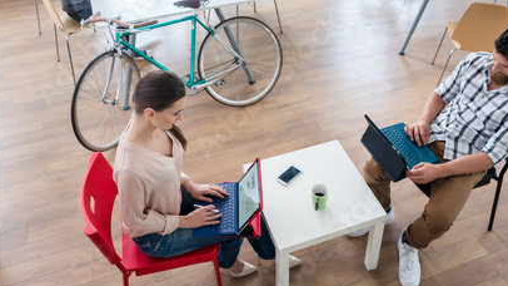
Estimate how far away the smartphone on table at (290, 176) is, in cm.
196.5
